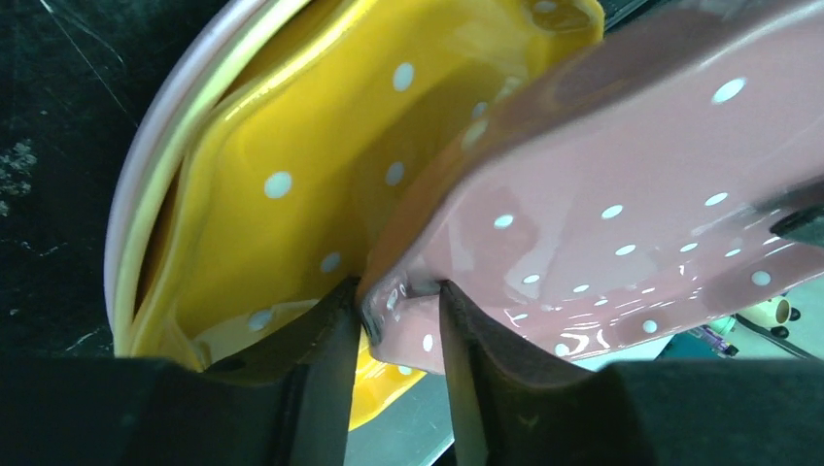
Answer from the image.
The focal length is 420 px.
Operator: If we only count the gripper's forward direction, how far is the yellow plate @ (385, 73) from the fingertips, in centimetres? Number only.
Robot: 2.0
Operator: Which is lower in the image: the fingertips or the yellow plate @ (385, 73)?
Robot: the fingertips
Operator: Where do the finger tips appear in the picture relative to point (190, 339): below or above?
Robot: above
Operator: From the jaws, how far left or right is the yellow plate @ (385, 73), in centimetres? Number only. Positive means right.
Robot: -0.3
